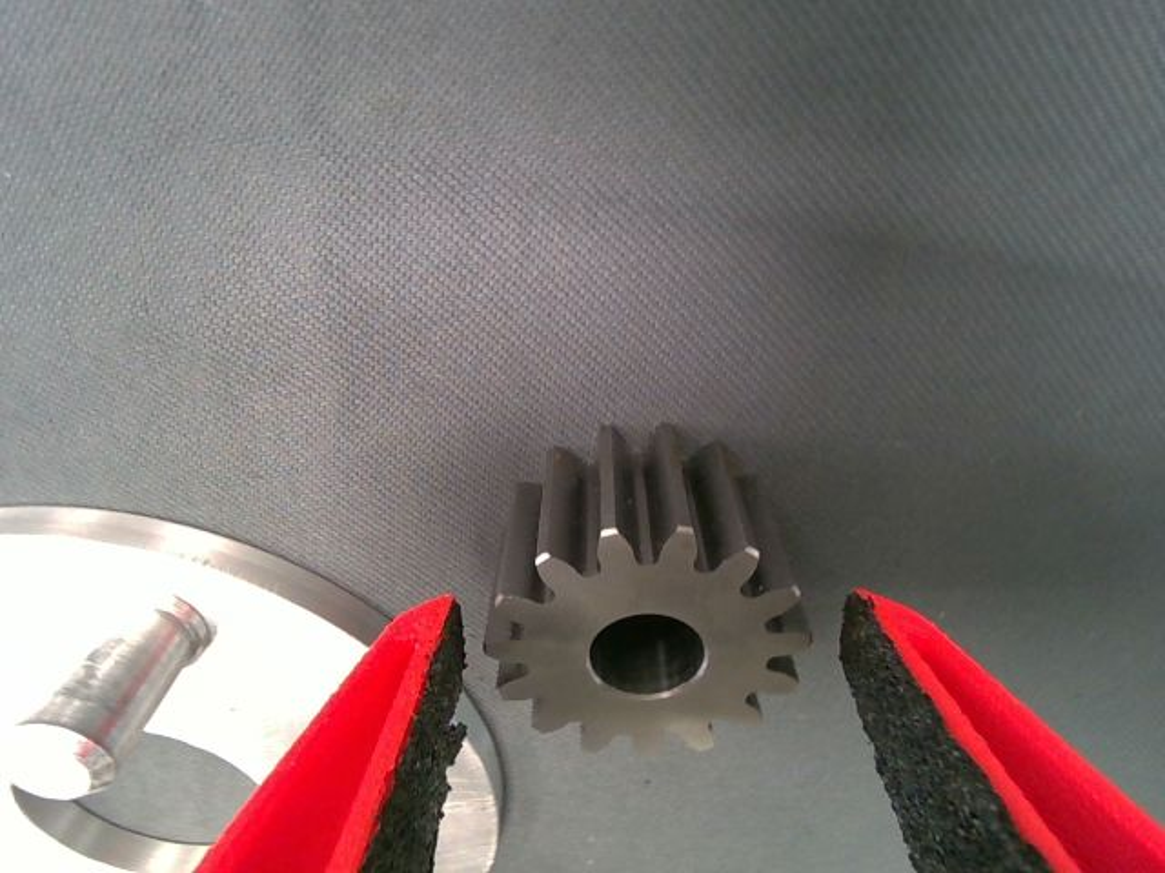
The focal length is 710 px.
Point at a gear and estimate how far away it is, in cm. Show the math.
Pixel: (701, 599)
Edges: (497, 587), (796, 587)
Size in pixels = 796 - 497 = 299 px
Actual size ~ 3.6 cm
Depth = focal length * actual size / size in pixels = 710 * 3.6 / 299 = 8.5 cm
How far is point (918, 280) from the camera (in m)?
0.092
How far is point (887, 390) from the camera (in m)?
0.100
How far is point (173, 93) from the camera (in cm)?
8.1
